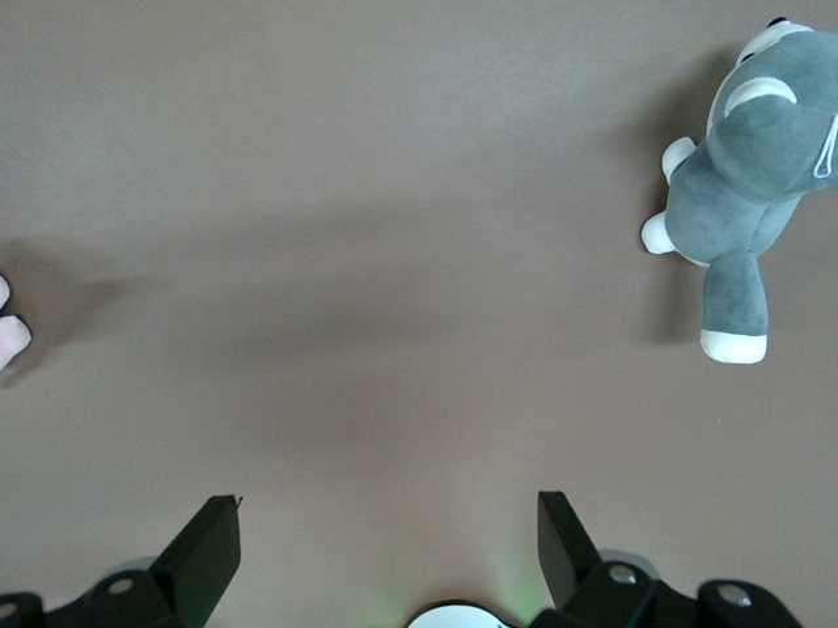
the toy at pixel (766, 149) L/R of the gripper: Right.
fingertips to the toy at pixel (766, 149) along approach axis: 21.3 centimeters.
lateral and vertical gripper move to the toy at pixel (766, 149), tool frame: 26.0 centimeters to the right; 15.5 centimeters up.
